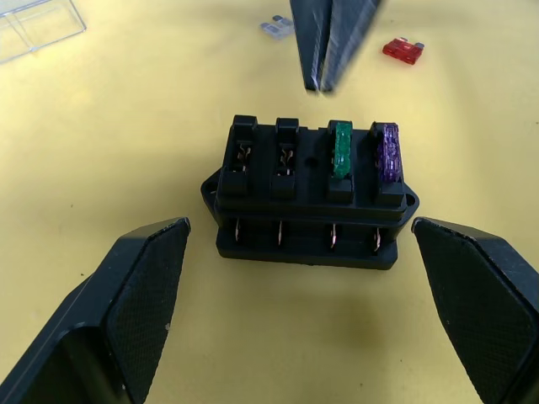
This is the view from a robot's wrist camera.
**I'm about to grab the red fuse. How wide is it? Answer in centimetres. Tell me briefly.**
Somewhere near 1.7 cm.

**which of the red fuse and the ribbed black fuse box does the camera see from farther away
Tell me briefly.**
Looks like the red fuse.

